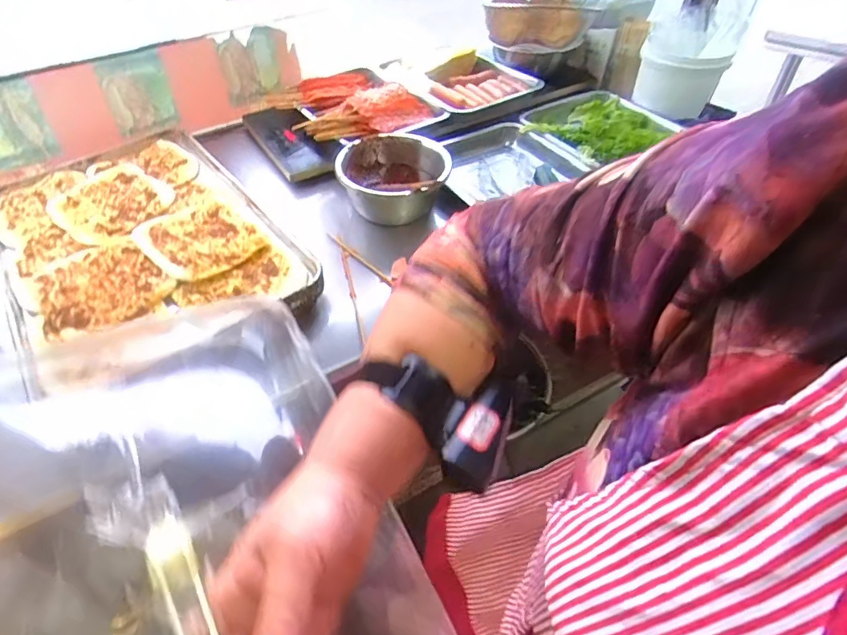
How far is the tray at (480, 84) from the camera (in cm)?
113.3
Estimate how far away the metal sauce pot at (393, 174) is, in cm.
88.3
